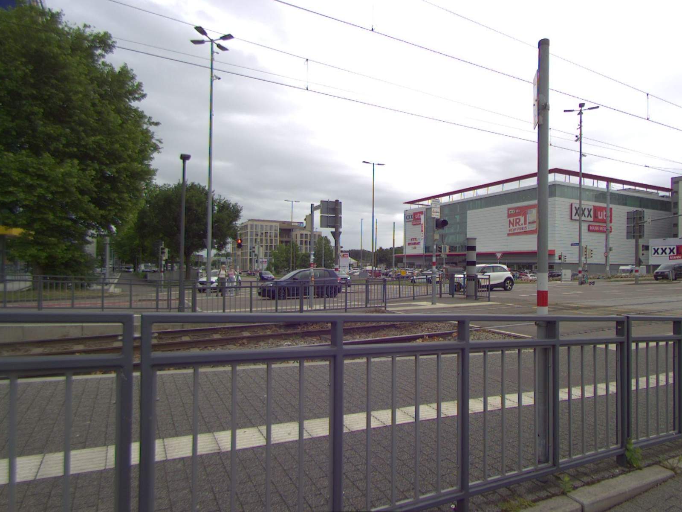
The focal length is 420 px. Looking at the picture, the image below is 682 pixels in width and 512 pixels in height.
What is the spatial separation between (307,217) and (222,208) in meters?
34.6

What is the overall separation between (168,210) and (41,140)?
1889cm

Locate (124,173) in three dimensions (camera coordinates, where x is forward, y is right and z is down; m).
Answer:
(27.95, -13.79, -5.04)

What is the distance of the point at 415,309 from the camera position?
12.4 meters

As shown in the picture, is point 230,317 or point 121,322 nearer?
point 121,322

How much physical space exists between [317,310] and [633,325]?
799 centimetres

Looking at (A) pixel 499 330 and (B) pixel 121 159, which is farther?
(B) pixel 121 159

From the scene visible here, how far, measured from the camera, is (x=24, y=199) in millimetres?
23329

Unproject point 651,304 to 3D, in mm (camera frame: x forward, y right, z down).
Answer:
(13482, 10466, 1579)

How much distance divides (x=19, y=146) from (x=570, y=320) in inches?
1202

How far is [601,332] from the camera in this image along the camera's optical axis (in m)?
8.27

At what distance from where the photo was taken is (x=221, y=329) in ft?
32.2

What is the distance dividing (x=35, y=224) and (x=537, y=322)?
27471 millimetres

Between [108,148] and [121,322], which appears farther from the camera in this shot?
[108,148]

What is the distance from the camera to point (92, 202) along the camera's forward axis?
83.0ft

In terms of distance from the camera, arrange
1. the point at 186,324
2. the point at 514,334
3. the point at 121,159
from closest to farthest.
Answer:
the point at 514,334
the point at 186,324
the point at 121,159

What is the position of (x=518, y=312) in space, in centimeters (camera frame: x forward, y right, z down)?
(1142, 497, 153)

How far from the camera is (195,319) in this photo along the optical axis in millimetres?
10537

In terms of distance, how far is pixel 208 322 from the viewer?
1065cm

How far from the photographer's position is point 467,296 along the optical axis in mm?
16904

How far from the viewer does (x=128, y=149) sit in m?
28.1

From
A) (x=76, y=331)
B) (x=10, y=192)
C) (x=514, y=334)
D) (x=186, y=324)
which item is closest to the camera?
(x=514, y=334)

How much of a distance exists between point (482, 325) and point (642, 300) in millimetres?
9917
